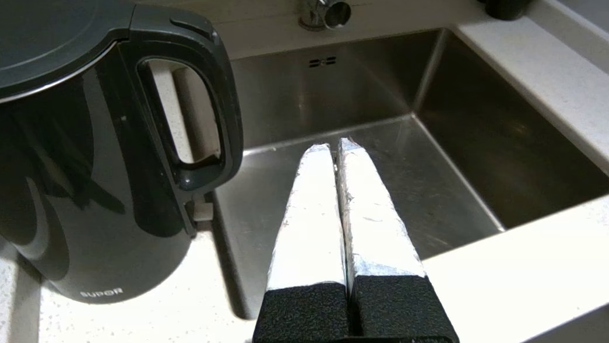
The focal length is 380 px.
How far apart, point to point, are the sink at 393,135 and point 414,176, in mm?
approximately 113 millimetres
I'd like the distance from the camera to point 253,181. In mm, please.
approximately 708 millimetres
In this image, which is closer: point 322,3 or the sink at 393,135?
point 322,3
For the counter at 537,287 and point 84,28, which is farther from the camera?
the counter at 537,287
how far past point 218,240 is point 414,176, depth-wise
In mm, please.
approximately 372 millimetres
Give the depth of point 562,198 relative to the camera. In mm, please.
approximately 567 millimetres
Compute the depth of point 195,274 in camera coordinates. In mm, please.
approximately 354 millimetres
